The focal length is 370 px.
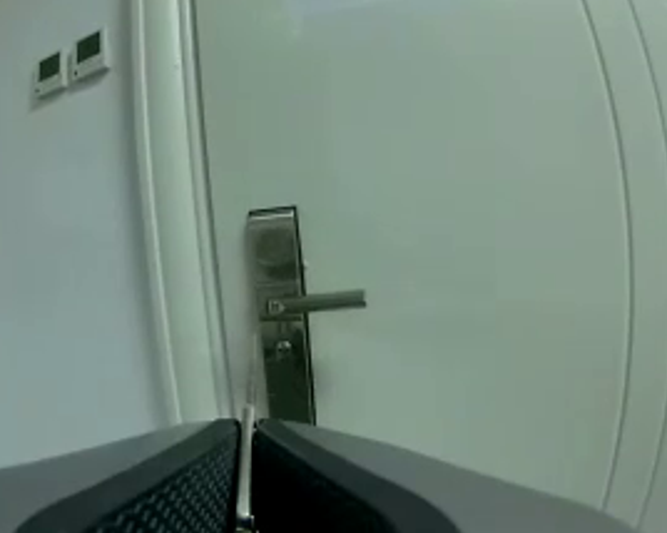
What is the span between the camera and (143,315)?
54.1 cm

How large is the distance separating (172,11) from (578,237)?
2.137 feet

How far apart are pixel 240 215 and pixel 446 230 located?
26.8cm

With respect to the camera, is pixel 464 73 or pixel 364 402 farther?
pixel 364 402

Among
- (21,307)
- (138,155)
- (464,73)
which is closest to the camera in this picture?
(464,73)

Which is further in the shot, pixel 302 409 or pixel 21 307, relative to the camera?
pixel 21 307

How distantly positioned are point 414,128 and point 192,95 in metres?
0.318

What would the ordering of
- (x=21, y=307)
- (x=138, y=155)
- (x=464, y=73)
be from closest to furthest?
1. (x=464, y=73)
2. (x=138, y=155)
3. (x=21, y=307)

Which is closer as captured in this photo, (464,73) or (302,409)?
(464,73)

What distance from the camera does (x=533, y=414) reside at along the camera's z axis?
18.13 inches

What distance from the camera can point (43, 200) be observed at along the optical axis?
0.559 meters

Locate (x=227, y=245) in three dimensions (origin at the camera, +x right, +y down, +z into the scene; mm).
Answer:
(-146, -29, 504)

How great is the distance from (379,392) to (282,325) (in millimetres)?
156

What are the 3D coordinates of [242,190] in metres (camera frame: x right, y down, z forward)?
(-0.122, -0.104, 0.493)

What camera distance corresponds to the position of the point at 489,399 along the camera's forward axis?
46.8 cm

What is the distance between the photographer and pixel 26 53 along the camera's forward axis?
539 millimetres

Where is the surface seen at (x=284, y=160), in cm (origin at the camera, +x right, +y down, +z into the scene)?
(-6.1, -14.0, 48.0)

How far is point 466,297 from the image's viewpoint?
1.514 ft

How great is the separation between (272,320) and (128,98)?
0.424 metres

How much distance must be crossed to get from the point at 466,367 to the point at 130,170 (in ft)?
1.844

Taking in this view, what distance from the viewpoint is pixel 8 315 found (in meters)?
0.603

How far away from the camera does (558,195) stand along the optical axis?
432 mm

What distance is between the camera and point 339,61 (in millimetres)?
455
